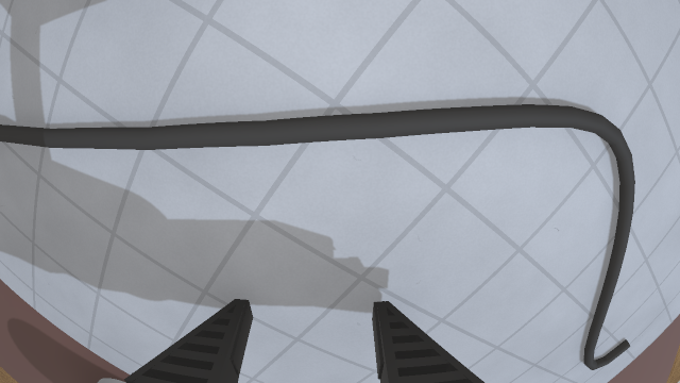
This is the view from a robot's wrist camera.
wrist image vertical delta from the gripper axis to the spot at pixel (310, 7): 3.9 in up
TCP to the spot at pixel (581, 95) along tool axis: 0.2 in
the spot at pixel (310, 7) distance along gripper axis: 0.2 in
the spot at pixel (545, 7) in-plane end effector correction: 2.8 in to the right / 4.1 in up
